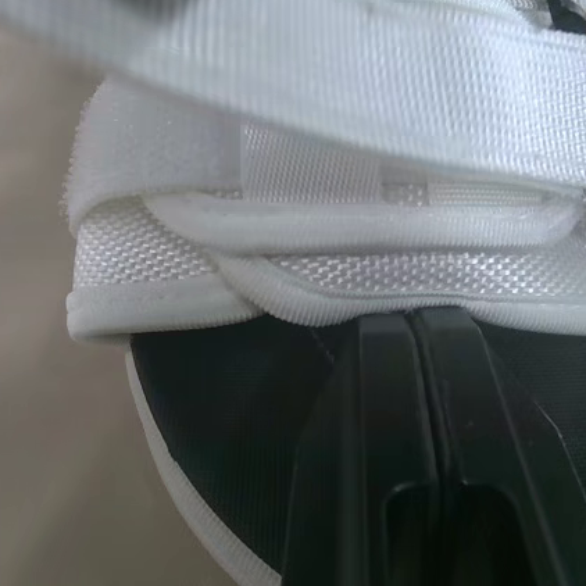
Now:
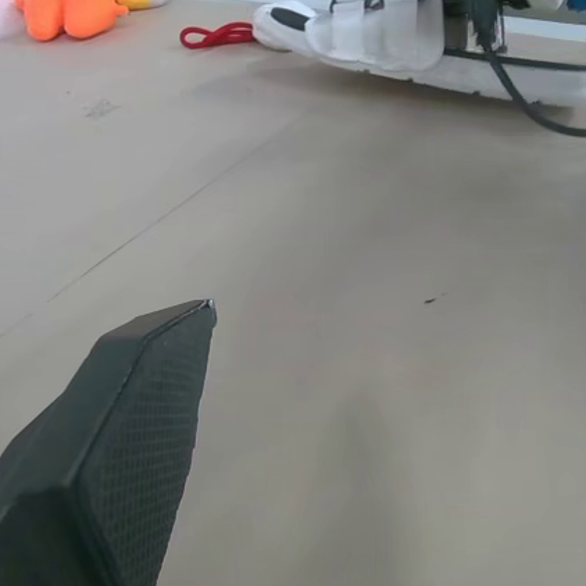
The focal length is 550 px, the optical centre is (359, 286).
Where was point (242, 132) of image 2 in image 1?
out of view
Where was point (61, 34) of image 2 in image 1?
out of view
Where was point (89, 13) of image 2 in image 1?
out of view
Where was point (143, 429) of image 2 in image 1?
on the gripper
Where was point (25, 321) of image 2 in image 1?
out of view
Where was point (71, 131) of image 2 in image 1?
out of view
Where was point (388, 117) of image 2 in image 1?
out of view
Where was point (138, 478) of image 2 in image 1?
on the gripper
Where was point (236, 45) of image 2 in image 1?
out of view
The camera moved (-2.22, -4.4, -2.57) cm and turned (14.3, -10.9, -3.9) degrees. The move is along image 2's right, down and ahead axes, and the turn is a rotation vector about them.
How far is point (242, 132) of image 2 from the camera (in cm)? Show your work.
Match in image 1: out of view, so can't triangulate
Depth ≈ 38.0 cm
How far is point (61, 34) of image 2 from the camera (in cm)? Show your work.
Match in image 1: out of view, so can't triangulate
Depth ≈ 59.4 cm
